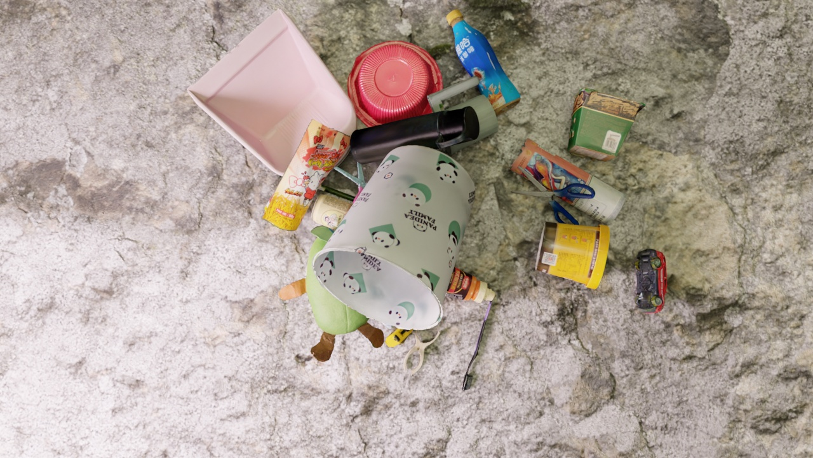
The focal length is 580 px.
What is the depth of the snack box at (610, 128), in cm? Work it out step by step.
Opposite edges: (573, 103), (634, 121)
Actual span ~ 11.9 cm
Apparent span = sqrt((634 - 573)**2 + (121 - 103)**2) = 64 px
Depth = focal length * actual span / apparent span = 580 * 11.9 / 64 = 107.8 cm
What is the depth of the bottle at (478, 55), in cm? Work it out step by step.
Opposite edges: (451, 11), (509, 108)
Actual span ~ 22.1 cm
Apparent span = sqrt((509 - 451)**2 + (108 - 11)**2) = 113 px
Depth = focal length * actual span / apparent span = 580 * 22.1 / 113 = 113.4 cm
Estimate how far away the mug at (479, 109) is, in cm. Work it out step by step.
Opposite edges: (451, 85), (478, 141)
Actual span ~ 11.8 cm
Apparent span = sqrt((478 - 451)**2 + (141 - 85)**2) = 62 px
Depth = focal length * actual span / apparent span = 580 * 11.8 / 62 = 110.4 cm
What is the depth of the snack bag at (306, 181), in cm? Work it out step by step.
Opposite edges: (333, 128), (280, 228)
Actual span ~ 21.0 cm
Apparent span = sqrt((333 - 280)**2 + (228 - 128)**2) = 113 px
Depth = focal length * actual span / apparent span = 580 * 21.0 / 113 = 107.8 cm
